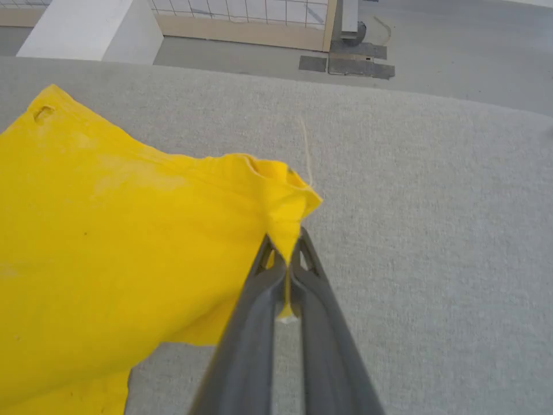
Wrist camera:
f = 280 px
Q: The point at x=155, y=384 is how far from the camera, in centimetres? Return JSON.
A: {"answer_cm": 18.4}
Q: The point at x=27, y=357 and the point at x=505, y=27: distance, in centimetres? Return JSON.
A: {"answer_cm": 121.1}
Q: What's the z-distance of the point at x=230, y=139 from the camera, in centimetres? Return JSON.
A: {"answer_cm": 25.5}
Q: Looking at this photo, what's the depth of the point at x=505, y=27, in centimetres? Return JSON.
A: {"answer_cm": 79.7}
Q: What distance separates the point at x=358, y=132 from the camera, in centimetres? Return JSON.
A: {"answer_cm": 26.0}
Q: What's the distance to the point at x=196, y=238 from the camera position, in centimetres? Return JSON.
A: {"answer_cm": 20.3}
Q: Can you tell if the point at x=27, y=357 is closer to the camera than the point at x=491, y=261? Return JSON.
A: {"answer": true}
